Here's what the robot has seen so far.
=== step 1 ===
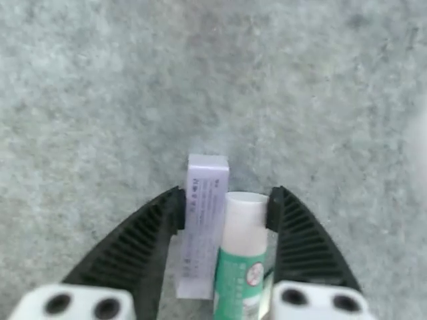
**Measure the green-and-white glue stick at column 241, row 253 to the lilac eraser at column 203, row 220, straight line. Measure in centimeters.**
Approximately 2.0 cm.

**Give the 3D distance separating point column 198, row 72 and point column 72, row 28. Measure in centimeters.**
Approximately 4.7 cm.

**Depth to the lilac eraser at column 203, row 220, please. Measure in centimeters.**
Approximately 11.9 cm.

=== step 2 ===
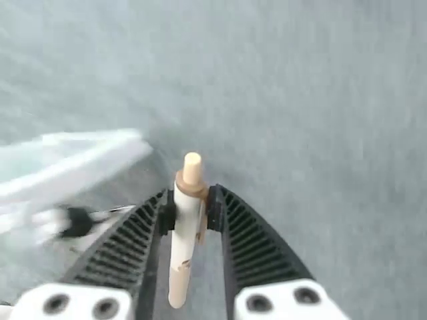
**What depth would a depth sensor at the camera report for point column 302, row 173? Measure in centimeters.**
Approximately 31.5 cm.

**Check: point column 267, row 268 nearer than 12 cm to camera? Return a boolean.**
True

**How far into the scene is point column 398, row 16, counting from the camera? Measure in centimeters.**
Approximately 33.2 cm.

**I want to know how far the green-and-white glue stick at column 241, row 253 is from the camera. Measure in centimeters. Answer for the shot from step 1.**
Approximately 12.0 cm.

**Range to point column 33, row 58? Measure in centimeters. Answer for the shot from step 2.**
Approximately 35.6 cm.

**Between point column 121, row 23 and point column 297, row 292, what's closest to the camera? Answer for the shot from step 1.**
Point column 297, row 292.

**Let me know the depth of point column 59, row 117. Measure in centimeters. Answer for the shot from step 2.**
Approximately 34.3 cm.

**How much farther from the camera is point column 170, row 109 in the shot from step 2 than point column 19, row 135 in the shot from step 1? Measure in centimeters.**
21.6 cm.

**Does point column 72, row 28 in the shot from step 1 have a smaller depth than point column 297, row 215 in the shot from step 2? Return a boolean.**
True

